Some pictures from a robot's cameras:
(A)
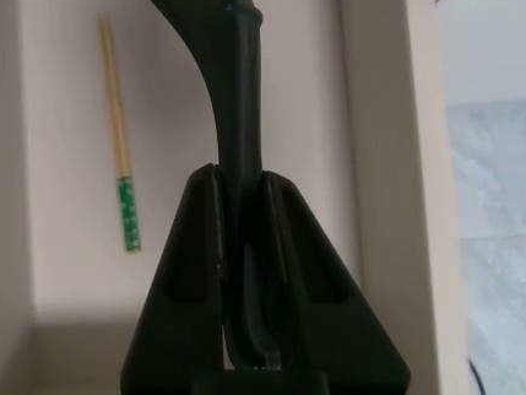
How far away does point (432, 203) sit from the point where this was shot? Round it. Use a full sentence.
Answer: The z-distance from the camera to point (432, 203) is 25 centimeters.
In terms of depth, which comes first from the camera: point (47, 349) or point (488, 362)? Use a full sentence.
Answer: Point (47, 349) and point (488, 362) differ in depth, and the closer of them is point (47, 349).
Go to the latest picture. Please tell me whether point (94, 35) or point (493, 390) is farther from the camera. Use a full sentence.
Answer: Of the two, point (94, 35) and point (493, 390), the farther is point (493, 390).
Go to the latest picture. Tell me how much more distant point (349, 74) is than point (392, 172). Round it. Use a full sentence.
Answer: Taking point (392, 172) as the reference, point (349, 74) is farther away by 7 centimeters.
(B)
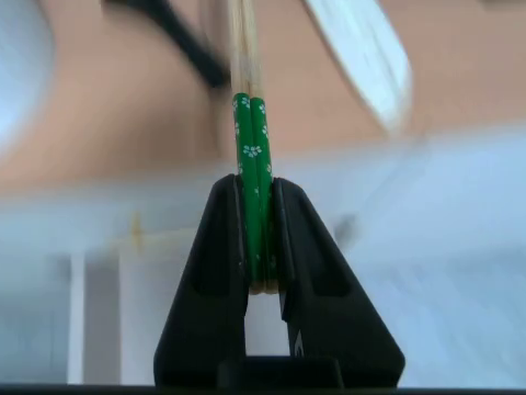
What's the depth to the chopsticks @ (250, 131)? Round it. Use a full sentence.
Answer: Looking through the camera, the chopsticks @ (250, 131) are about 14 centimeters away.
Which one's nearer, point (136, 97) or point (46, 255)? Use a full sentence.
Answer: Between point (136, 97) and point (46, 255), the one more in the foreground is point (136, 97).
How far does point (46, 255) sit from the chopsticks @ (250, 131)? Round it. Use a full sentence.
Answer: The distance from the chopsticks @ (250, 131) to point (46, 255) is 32 centimeters.
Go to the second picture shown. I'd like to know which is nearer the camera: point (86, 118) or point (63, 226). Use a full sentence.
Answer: Of point (86, 118) and point (63, 226), the camera is closer to point (86, 118).
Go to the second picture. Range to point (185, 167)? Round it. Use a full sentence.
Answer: By my estimate, point (185, 167) is 23 centimeters from the camera.
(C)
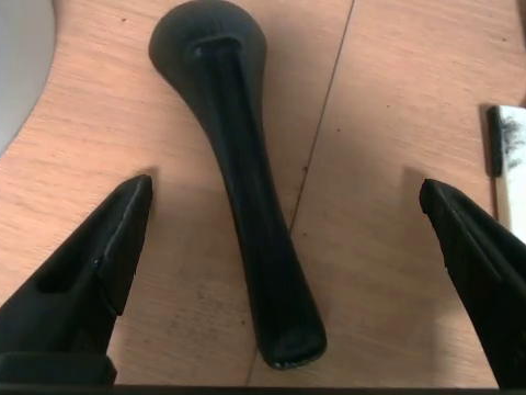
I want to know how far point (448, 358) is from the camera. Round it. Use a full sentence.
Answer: Point (448, 358) appears at a camera distance of 13 centimeters.
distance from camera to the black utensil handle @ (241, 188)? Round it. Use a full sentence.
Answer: From the viewpoint of this photo, the black utensil handle @ (241, 188) is 13 centimeters away.
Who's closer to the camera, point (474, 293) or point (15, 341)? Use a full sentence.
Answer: Between point (474, 293) and point (15, 341), the one closer to the camera is point (15, 341).
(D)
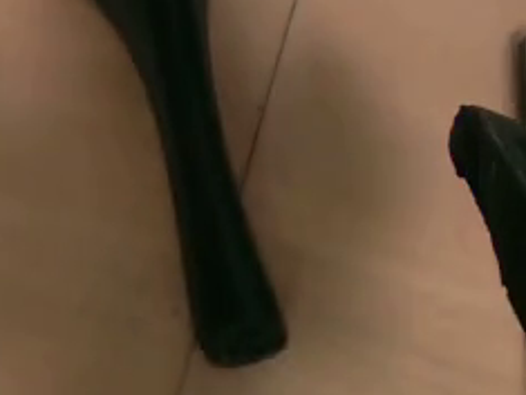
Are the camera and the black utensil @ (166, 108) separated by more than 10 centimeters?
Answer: yep
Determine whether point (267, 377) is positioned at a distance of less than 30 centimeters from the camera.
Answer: yep
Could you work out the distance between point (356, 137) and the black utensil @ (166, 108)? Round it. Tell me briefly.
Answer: Straight-line distance, point (356, 137) to the black utensil @ (166, 108): 6 centimeters.
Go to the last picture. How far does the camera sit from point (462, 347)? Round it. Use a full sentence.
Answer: The picture puts point (462, 347) at a depth of 22 centimeters.
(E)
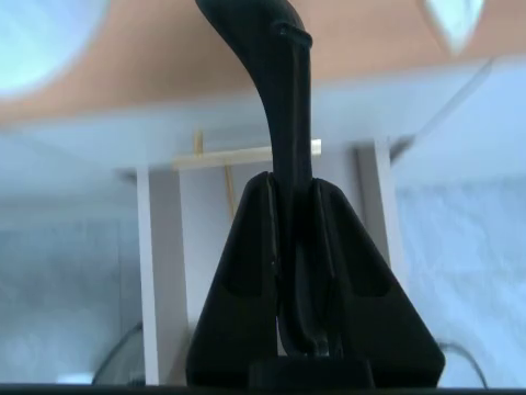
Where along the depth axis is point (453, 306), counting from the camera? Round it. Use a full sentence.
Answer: Measured from the camera, point (453, 306) is 88 centimeters away.
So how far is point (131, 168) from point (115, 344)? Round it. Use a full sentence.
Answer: Taking depth into account, point (131, 168) and point (115, 344) are 78 centimeters apart.
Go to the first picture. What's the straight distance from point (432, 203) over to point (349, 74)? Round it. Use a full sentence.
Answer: The Euclidean distance from point (432, 203) to point (349, 74) measures 17 centimeters.
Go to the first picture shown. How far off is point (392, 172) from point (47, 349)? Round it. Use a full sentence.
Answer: From point (47, 349) to point (392, 172) it is 35 centimeters.
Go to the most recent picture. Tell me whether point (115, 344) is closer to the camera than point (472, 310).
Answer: nope
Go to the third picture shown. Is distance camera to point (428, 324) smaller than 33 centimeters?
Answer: yep
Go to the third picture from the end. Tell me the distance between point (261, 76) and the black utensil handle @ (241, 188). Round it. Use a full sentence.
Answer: Measured point to point, point (261, 76) and the black utensil handle @ (241, 188) are 5 centimeters apart.
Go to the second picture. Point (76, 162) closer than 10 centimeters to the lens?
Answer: nope
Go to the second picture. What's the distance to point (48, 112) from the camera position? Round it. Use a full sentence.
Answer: The z-distance from the camera to point (48, 112) is 25 centimeters.
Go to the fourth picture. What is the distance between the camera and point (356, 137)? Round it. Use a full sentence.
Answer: Point (356, 137) appears at a camera distance of 24 centimeters.
